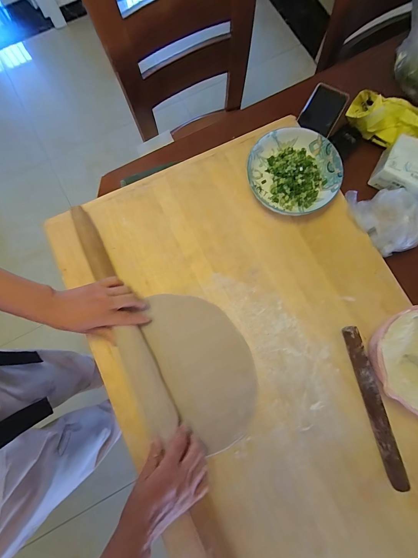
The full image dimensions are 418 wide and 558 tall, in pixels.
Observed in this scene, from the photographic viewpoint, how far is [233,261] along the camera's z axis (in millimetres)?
494

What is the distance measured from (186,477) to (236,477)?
9.9 cm

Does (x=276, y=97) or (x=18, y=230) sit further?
(x=18, y=230)

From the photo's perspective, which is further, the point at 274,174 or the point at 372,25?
the point at 372,25

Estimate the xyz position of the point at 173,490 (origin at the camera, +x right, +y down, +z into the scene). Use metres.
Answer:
(-0.048, 0.283, 0.356)

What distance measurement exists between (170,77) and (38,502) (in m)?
1.039

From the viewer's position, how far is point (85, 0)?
543mm

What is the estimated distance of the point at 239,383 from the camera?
453mm

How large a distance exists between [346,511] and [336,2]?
3.366 ft

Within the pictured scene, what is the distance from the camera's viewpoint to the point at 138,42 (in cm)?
66.0

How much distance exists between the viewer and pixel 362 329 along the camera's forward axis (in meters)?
0.472

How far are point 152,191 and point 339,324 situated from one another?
0.430 m

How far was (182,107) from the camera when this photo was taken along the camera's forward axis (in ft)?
2.934

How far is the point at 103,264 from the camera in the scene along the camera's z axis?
1.566ft

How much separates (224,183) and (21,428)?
0.536 m

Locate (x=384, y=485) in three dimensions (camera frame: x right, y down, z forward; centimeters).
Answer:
(27.8, 32.6, 42.1)

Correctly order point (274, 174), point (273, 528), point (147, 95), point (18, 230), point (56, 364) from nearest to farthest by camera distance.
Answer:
point (273, 528) → point (274, 174) → point (56, 364) → point (147, 95) → point (18, 230)

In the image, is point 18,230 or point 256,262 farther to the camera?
point 18,230

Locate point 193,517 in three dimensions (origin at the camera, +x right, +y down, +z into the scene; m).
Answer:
(-0.023, 0.347, 0.388)

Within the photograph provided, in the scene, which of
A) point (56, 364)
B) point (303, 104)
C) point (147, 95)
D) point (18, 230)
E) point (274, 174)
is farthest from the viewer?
point (18, 230)

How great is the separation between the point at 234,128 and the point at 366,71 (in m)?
0.395

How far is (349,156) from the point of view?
0.586 meters

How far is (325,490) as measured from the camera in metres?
0.416
